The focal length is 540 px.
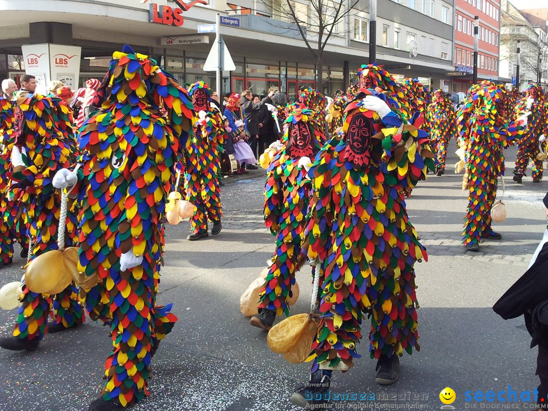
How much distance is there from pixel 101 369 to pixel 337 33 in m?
22.5

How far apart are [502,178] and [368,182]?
4.39 metres

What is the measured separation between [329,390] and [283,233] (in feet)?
4.83

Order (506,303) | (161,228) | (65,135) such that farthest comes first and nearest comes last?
1. (65,135)
2. (161,228)
3. (506,303)

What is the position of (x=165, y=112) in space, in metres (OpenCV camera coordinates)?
(-0.75, -0.64, 3.70)

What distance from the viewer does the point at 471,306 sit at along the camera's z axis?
5.12 meters

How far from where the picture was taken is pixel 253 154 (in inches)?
571

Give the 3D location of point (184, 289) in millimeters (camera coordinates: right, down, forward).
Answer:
(-930, 876, 5608)

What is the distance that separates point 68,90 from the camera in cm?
503

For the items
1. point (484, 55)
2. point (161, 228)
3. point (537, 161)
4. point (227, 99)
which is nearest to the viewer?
point (161, 228)

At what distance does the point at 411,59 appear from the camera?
3433 cm

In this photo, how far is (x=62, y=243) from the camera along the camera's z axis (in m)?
3.60

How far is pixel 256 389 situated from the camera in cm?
360

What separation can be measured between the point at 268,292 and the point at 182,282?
1.64 meters

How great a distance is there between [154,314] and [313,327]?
1083 mm

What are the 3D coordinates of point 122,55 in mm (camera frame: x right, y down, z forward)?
(-956, -949, 3393)

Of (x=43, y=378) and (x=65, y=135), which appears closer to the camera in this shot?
(x=43, y=378)

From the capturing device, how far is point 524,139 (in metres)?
12.4

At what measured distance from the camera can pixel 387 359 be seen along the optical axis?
12.0 ft

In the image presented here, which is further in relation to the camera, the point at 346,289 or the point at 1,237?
the point at 1,237

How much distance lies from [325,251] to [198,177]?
174 inches

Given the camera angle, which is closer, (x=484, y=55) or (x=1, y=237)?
(x=1, y=237)

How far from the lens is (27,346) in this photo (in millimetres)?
4109
